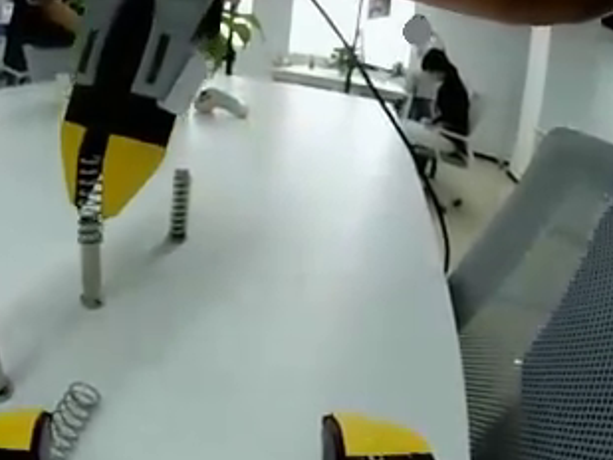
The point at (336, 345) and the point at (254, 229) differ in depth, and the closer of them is the point at (336, 345).
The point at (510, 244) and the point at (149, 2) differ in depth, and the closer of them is the point at (149, 2).
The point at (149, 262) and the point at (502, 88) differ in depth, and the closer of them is the point at (149, 262).
